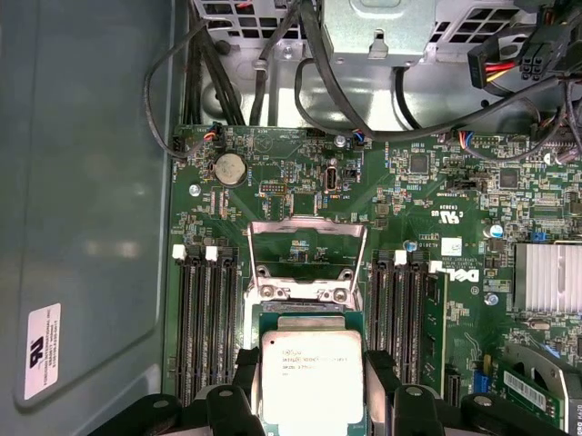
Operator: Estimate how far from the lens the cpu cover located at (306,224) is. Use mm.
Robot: 234 mm
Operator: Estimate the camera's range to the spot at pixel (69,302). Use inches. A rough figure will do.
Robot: 6 in
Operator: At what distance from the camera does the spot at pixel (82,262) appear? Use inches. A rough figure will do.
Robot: 6 in
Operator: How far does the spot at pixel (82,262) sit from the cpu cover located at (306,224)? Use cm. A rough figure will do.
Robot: 13 cm
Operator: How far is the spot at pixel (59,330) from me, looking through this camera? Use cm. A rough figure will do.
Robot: 14 cm
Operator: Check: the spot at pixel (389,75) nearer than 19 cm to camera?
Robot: no
